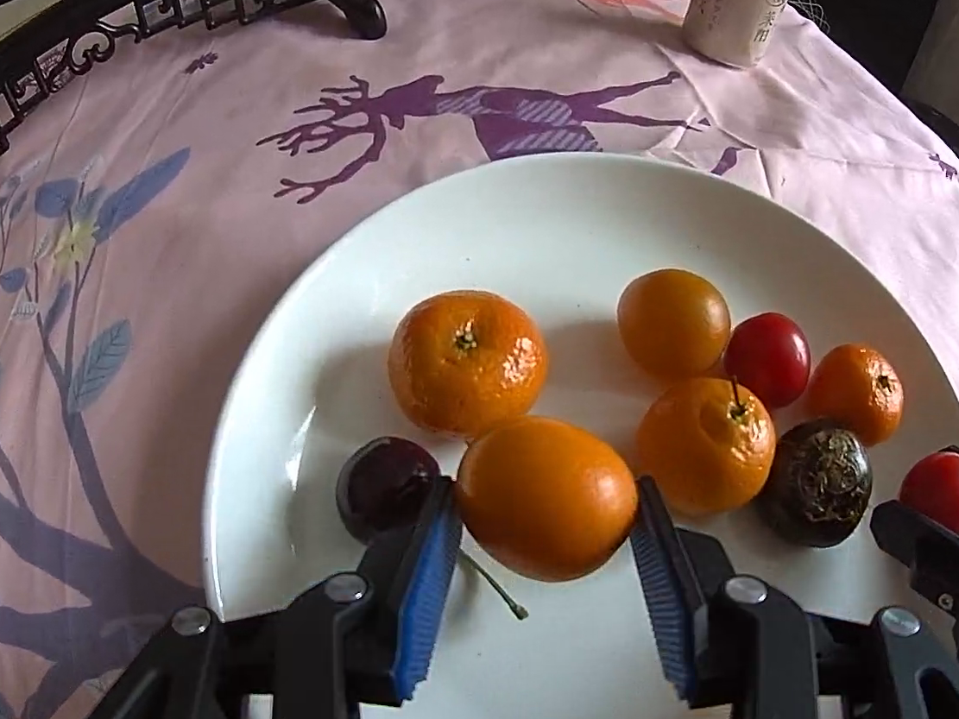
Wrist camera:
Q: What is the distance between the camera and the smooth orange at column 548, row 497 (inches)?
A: Looks like 4.0 inches.
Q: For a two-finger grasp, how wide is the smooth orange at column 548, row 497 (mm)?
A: Maybe 38 millimeters.
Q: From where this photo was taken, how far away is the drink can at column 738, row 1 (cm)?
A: Estimated at 27.9 centimeters.
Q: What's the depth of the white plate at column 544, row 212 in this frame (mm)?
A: Approximately 190 millimeters.
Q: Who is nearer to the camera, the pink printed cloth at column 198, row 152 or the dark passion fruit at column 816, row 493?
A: the dark passion fruit
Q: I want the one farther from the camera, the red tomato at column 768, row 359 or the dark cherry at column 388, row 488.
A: The red tomato is the more distant one.
